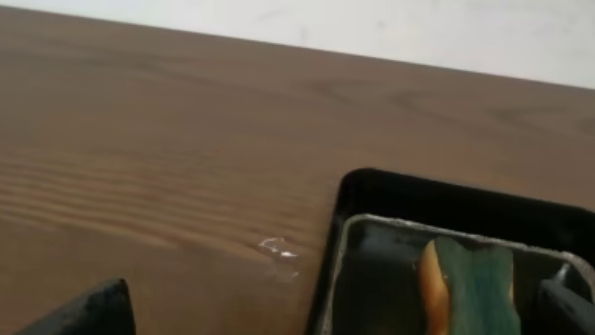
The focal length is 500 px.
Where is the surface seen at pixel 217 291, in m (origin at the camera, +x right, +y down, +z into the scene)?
(-0.047, 0.072, 0.306)

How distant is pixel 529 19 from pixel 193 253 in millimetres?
453

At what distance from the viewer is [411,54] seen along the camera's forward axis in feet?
1.932

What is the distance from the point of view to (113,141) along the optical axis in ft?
1.375

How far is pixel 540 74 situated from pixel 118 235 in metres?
0.501

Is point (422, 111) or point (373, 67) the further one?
point (373, 67)

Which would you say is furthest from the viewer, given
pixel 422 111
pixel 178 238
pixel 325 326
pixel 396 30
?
pixel 396 30

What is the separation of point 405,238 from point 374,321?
0.247 ft

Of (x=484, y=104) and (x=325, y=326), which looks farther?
(x=484, y=104)

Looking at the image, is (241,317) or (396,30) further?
(396,30)

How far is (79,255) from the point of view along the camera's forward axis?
32.0 centimetres

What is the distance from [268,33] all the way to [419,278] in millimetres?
385

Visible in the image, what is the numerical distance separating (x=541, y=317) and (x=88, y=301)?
7.7cm

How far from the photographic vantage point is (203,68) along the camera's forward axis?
53.9 centimetres

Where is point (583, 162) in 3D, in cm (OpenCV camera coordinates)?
(27.0, -0.4, 45.5)

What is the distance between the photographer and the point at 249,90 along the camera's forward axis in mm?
509

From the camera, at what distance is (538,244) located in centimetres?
34.4

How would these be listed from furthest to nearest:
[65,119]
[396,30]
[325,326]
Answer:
[396,30] → [65,119] → [325,326]

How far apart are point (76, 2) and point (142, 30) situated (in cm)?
8.8

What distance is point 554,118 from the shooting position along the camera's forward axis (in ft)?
1.715

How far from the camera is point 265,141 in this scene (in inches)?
17.26

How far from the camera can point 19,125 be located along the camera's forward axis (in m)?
0.424

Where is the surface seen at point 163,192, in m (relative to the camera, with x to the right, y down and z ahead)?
(-0.096, 0.017, 0.372)
